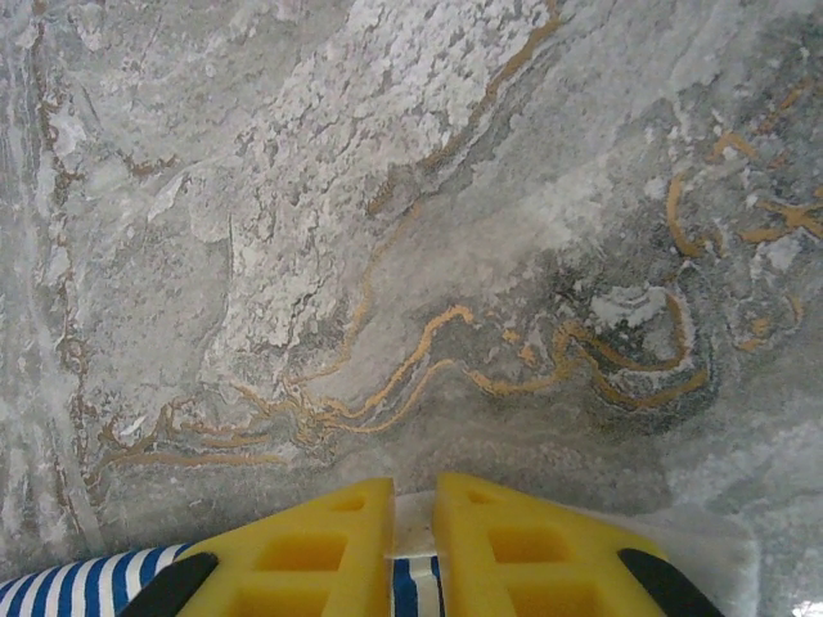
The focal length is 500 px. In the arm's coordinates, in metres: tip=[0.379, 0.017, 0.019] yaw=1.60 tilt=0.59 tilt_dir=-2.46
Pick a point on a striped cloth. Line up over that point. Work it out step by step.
Striped cloth: pixel (95, 588)
Going straight down, the gripper lands at: (427, 491)
Offset right in the image ≈ -0.082 m
Offset up in the image ≈ -0.029 m
Image right, in the arm's axes = (cos(yaw), sin(yaw)) = (cos(1.60), sin(1.60)) = (-0.029, 1.000)
Image up, in the arm's axes = (-sin(yaw), cos(yaw)) = (-1.000, -0.029)
Move = offset right · image right + offset up · image up = -0.082 · (-0.029, 1.000) + (-0.029) · (-1.000, -0.029) = (0.031, -0.081) m
New position = tip + move = (0.379, 0.017) + (0.031, -0.081) = (0.410, -0.064) m
Length of the move = √(0.031² + (-0.081)²) = 0.087 m
Already lined up (within 0.02 m)? 0.087 ≥ 0.02, so no
